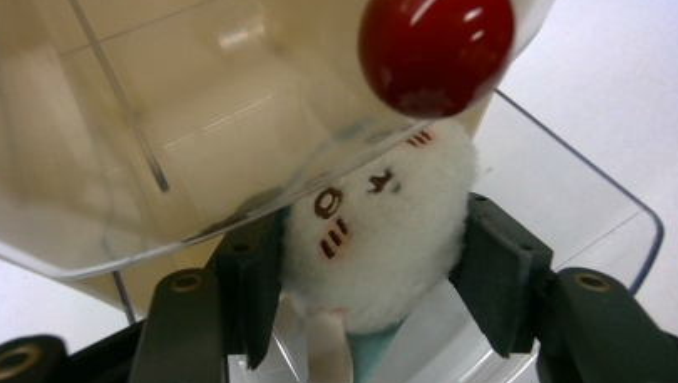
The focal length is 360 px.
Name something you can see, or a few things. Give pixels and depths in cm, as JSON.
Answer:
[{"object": "small white plush toy", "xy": [382, 234], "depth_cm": 7.3}]

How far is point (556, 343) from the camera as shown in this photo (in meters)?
0.065

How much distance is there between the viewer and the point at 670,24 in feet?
0.865

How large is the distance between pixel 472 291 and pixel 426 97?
0.192ft

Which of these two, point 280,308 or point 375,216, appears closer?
point 375,216

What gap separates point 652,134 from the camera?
211mm

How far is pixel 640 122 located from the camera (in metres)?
0.216

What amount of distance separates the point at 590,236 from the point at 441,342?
9.3 centimetres

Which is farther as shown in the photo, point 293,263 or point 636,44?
point 636,44

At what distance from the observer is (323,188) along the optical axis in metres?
0.078

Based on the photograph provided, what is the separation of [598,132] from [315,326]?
217mm

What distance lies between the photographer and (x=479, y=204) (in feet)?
0.291

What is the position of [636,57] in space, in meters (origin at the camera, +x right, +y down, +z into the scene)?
(0.201, -0.090, 0.246)

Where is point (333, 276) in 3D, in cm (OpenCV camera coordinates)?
(-0.1, 1.7, 7.4)

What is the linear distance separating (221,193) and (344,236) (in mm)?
116

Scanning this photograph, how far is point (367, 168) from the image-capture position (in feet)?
0.252

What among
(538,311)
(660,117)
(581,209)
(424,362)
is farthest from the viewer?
(660,117)

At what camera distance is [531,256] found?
0.067 meters
